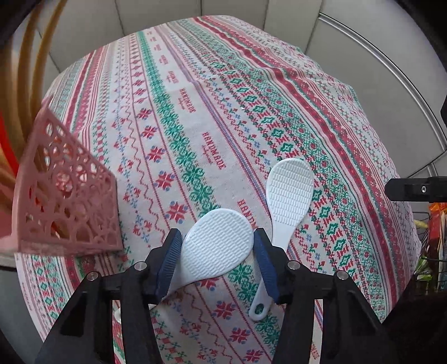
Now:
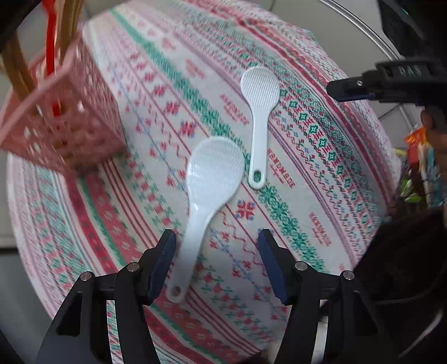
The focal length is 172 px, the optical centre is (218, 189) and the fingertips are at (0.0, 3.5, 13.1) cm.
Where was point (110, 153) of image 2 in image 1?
[107, 251]
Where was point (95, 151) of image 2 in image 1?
[94, 243]
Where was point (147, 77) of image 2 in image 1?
[153, 155]
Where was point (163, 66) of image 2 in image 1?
[174, 139]
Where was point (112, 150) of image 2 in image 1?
[109, 248]
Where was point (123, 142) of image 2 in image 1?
[120, 242]
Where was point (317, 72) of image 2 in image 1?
[358, 153]
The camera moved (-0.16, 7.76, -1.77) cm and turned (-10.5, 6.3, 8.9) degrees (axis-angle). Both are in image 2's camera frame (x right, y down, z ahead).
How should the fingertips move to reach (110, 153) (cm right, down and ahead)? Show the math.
Match in image 1: (107, 251)
Lens distortion: too large to triangulate
Depth by eye ≈ 12.9 cm
Right of the camera ≈ -9.6 cm
Down from the camera ≈ -3.2 cm
Offset = (right, down, depth) − fingertips = (-9.6, -3.2, 12.9) − (0.0, 3.5, 13.1) = (-9.6, -6.7, -0.2) cm
Would closing now pinch that exact spot? no
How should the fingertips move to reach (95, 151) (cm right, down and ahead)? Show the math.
Match in image 1: (94, 243)
Lens distortion: too large to triangulate
Depth by eye ≈ 11.2 cm
Right of the camera ≈ -10.1 cm
Down from the camera ≈ -3.1 cm
Offset = (right, down, depth) − fingertips = (-10.1, -3.1, 11.2) − (0.0, 3.5, 13.1) = (-10.1, -6.6, -1.9) cm
Would closing now pinch that exact spot? no
